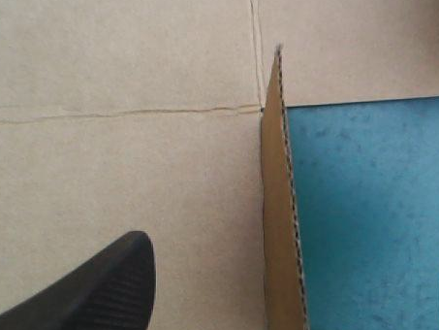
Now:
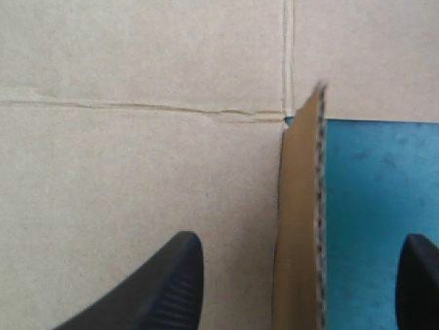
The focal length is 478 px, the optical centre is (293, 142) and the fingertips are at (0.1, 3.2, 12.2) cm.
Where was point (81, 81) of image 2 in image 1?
[99, 96]
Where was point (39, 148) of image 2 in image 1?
[67, 152]
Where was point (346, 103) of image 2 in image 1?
[306, 93]
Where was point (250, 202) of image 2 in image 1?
[239, 175]
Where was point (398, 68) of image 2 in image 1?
[342, 63]
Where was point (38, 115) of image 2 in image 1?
[66, 126]
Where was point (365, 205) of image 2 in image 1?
[330, 170]
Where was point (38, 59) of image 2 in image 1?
[64, 83]
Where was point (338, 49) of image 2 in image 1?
[296, 54]
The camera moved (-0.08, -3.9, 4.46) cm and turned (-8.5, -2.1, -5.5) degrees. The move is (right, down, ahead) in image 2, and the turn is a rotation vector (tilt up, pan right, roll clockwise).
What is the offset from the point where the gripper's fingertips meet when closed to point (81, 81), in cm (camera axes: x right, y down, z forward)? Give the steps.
In image 1: (99, 96)
Lens distortion: small
With the camera's turn undone = (99, 96) rotated by (8.5, 2.1, 5.5) degrees = (123, 6)
Shift in y = 6 − 81 = -75 px
Pixels from centre = 6 − 142 = -136 px
Depth = (focal length × move down − pixels from centre × move ahead) / shift = (478 × (-3.9) − (-136) × 4.46) / (-75) = (-1864.2 − (-606.56)) / (-75) = -1257.64 / (-75) = 16.8 cm
Right of the camera = (x − centre x) × depth / focal length = (81 − 293) × 16.8 / 478 = -7.5 cm
Down from the camera = (y − centre y) × depth / focal length = (81 − 142) × 16.8 / 478 = -2.1 cm
From the fingertips = (right, down, depth) − fingertips = (-7.5, -2.1, 16.8) − (0.1, 3.2, 12.2) = (-7.6, -5.3, 4.6) cm
Between the fingers? no
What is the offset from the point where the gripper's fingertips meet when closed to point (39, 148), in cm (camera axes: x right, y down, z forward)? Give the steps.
In image 1: (67, 152)
Lens distortion: small
With the camera's turn undone = (67, 152) rotated by (8.5, 2.1, 5.5) degrees = (89, 60)
Shift in y = 60 − 148 = -88 px
Pixels from centre = 60 − 142 = -82 px
Depth = (focal length × move down − pixels from centre × move ahead) / shift = (478 × (-3.9) − (-82) × 4.46) / (-88) = (-1864.2 − (-365.72)) / (-88) = -1498.48 / (-88) = 17.0 cm
Right of the camera = (x − centre x) × depth / focal length = (39 − 293) × 17.0 / 478 = -9.0 cm
Down from the camera = (y − centre y) × depth / focal length = (148 − 142) × 17.0 / 478 = 0.2 cm
From the fingertips = (right, down, depth) − fingertips = (-9.0, 0.2, 17.0) − (0.1, 3.2, 12.2) = (-9.1, -3.0, 4.8) cm
Between the fingers? no
